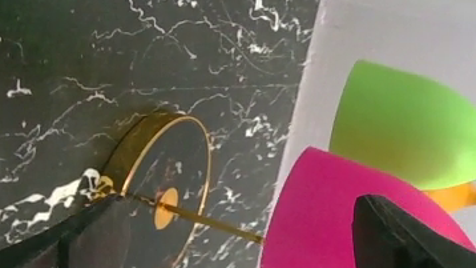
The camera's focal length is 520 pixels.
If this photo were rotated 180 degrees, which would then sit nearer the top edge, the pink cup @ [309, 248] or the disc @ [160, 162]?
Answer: The pink cup
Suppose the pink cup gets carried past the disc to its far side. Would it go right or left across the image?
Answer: Left
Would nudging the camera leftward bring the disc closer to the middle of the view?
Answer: Yes
